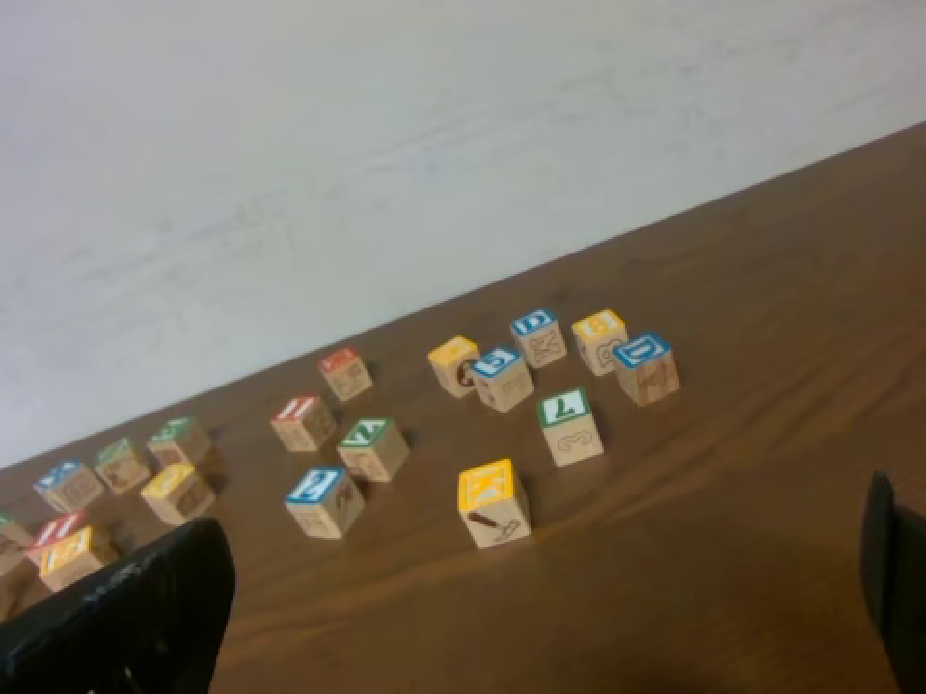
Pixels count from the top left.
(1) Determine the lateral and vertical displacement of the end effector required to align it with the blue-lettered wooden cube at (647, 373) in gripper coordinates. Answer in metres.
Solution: Shift 0.067 metres right and 0.105 metres down.
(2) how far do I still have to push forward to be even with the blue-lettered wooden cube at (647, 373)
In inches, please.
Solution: I'd say 10.8 inches.
